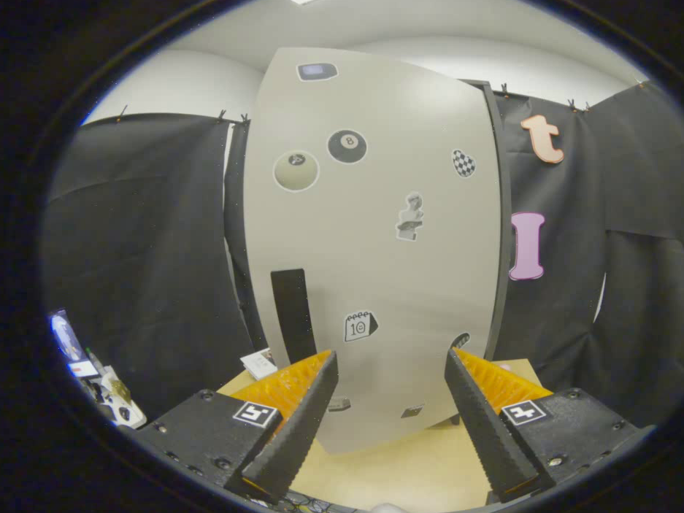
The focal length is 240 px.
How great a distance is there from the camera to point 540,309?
836 millimetres

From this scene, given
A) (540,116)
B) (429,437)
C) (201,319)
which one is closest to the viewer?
(429,437)

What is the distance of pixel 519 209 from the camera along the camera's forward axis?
2.672 ft

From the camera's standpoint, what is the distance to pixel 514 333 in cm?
90.0

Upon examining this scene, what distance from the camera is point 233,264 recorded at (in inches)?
56.62

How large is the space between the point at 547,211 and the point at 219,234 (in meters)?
1.776

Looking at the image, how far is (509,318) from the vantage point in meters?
0.901

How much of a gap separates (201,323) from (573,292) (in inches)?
82.25

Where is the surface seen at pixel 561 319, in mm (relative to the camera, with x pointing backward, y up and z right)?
(-794, -362, 1104)

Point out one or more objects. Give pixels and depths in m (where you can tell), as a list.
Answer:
- black vertical handle strip [293,314]
- small white card [259,363]: 0.815 m

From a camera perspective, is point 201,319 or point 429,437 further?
point 201,319

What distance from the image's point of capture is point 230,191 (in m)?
1.359

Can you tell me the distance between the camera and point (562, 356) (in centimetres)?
79.4

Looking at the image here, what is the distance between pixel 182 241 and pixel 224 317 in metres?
0.597

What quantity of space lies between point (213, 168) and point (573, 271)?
2129mm

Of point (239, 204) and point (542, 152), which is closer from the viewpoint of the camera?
point (542, 152)

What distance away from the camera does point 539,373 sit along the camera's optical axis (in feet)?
2.814

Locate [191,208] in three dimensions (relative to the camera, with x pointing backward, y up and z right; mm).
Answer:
(-1201, 334, -913)
